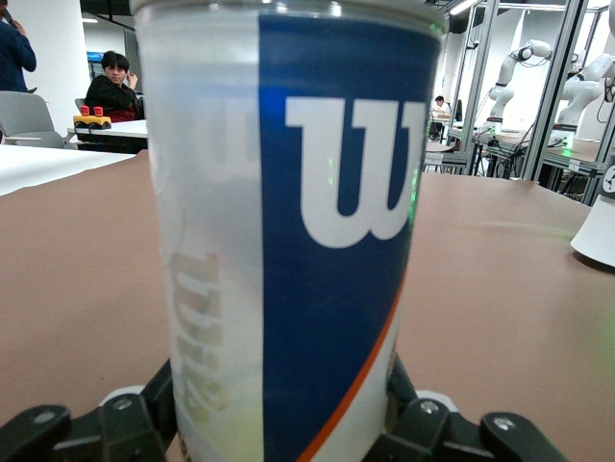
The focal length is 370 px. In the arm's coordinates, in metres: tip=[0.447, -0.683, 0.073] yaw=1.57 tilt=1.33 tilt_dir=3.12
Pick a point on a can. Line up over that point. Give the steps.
Can: pixel (288, 232)
Going straight down, the gripper lands: below the picture
Offset right in the picture ≈ 0.001 m
Offset up in the picture ≈ -0.067 m, ignoring height (the point only appears above the landing spot because of the viewpoint)
Picture right, in the arm's axes = (cos(yaw), sin(yaw)) = (cos(1.57), sin(1.57)) = (0.001, 1.000)
Picture up, in the arm's axes = (-sin(yaw), cos(yaw)) = (-1.000, 0.001)
Move = offset right × picture right + offset up × picture up = 0.001 × (0.001, 1.000) + (-0.067) × (-1.000, 0.001) = (0.067, 0.001) m
Goal = tip + move = (0.447, -0.683) + (0.067, 0.001) = (0.514, -0.682) m
Length of the move = √(0.067² + 0.001²) = 0.067 m
Lined up before the move (within 0.02 m)? 0.067 ≥ 0.02, so no
